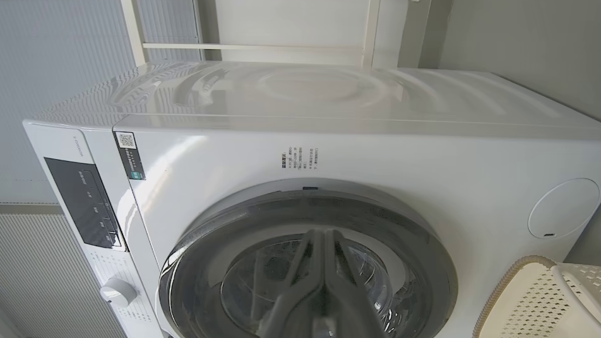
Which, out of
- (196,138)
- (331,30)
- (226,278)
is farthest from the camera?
(331,30)

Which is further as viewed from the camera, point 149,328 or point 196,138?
point 149,328

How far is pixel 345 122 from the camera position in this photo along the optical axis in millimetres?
390

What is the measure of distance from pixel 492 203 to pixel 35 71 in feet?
4.38

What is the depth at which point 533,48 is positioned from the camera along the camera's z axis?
0.59 meters

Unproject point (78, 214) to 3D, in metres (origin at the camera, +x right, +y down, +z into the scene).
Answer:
(-0.303, 0.063, 0.427)

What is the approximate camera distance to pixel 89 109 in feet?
1.30

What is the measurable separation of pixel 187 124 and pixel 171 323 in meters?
0.30

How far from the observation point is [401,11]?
40.02 inches

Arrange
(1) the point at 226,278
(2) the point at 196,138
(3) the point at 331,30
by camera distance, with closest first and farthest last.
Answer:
(2) the point at 196,138 < (1) the point at 226,278 < (3) the point at 331,30

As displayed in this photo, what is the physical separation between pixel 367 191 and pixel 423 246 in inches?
4.16

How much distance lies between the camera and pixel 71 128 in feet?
1.18

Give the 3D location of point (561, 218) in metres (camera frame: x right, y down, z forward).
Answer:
(0.389, 0.073, 0.431)

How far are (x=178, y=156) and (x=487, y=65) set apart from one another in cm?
74.9

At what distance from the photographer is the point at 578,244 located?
1.532 feet

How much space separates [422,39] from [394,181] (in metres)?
0.78

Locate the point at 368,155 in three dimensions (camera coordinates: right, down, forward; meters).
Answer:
(0.086, -0.016, 0.382)

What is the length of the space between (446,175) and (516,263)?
7.48 inches

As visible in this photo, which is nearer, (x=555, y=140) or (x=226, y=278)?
(x=555, y=140)

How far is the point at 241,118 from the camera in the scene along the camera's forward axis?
39.2 cm

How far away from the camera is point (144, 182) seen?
39.2cm

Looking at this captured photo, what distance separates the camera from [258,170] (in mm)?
393

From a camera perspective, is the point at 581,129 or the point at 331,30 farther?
the point at 331,30
